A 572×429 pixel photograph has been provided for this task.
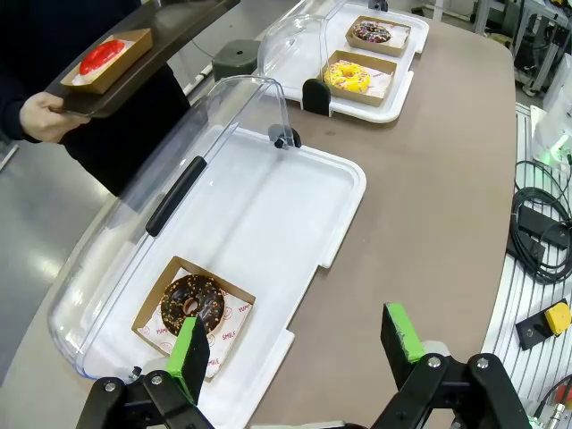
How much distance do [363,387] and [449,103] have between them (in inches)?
22.09

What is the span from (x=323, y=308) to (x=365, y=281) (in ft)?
0.228

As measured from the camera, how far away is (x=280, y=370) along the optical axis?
39.6 cm

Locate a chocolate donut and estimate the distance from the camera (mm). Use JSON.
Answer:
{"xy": [192, 303], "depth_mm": 425}

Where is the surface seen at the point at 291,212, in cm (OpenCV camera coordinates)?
(1.1, -1.0, 49.9)

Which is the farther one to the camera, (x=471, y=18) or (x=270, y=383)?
(x=471, y=18)

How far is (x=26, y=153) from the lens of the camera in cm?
211.4

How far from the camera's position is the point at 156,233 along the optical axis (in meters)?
0.292

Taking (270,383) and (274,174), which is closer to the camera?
(270,383)

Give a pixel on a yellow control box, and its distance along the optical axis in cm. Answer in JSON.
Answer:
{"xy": [556, 316], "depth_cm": 45.3}

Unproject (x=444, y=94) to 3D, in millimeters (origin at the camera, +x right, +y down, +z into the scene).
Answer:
(342, -267, 599)

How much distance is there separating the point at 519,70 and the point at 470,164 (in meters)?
2.248

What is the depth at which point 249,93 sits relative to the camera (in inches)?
14.91

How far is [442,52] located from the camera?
0.672 meters

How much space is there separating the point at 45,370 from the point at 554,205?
44.93 inches

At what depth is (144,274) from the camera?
0.474m

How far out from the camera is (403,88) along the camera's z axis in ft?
1.894

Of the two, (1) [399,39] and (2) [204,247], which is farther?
(1) [399,39]

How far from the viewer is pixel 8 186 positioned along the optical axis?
77.40 inches
